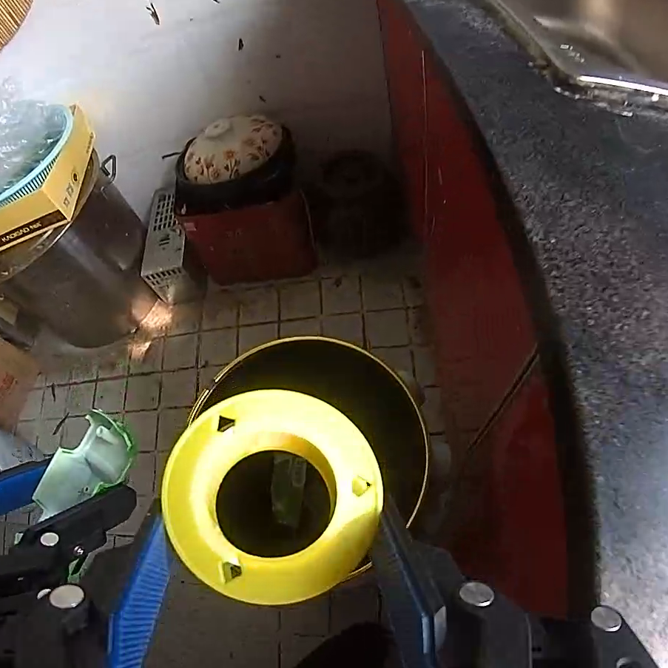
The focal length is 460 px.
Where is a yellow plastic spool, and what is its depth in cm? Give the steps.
Position in the image: (255, 422)
Edges: (161, 497), (382, 497)
Apparent size = 382 - 161 = 221 px
Actual size ~ 5.7 cm
Depth = focal length * actual size / apparent size = 460 * 5.7 / 221 = 11.9 cm
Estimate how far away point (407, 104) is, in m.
0.61
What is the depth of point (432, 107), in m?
0.44
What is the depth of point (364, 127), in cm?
92.4
